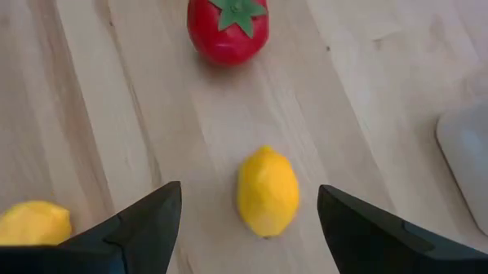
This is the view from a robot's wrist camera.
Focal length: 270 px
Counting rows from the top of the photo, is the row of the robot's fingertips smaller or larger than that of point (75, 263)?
Smaller.

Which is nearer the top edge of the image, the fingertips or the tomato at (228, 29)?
The tomato at (228, 29).

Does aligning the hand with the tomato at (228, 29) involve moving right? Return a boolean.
False

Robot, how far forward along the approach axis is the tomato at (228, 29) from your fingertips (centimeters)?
11.6 cm.

